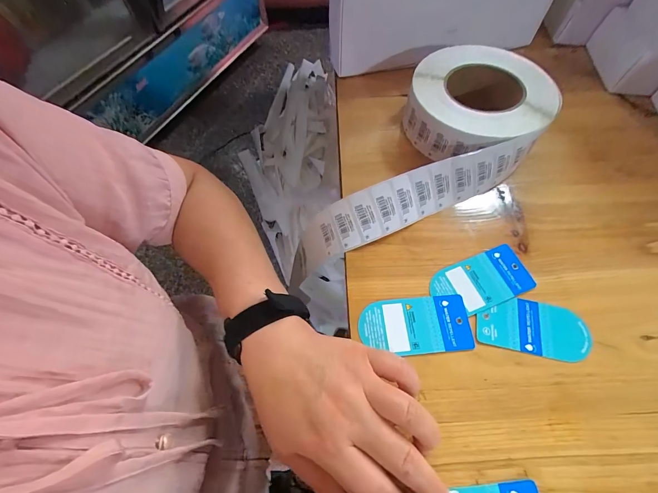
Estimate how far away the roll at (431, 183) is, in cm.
31.5
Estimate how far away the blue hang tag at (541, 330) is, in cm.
26.5
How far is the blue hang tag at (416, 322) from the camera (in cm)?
26.6
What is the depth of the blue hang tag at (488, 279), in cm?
28.2
